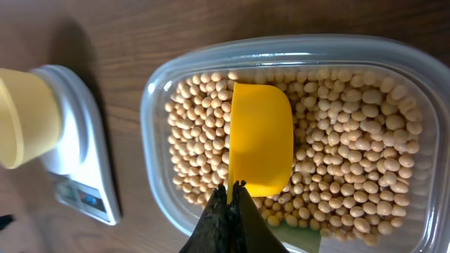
> From where this photo was taken, how far away is the yellow scoop at pixel 261,140 in centimeters? Answer in a sentence.
The camera's distance to the yellow scoop at pixel 261,140 comes out to 11.1 centimeters.
> From where this photo was taken, how far away is the scale in centimeters? Answer in a sentence.
The camera's distance to the scale comes out to 29.1 centimeters.
> the yellow scoop at pixel 261,140 broader than 4.6 centimeters
no
> Please estimate the real-world length of the yellow scoop at pixel 261,140, taking its longest visible dimension. (Unit: centimeters) Answer in a sentence.
The actual length of the yellow scoop at pixel 261,140 is close to 5.7 centimeters.
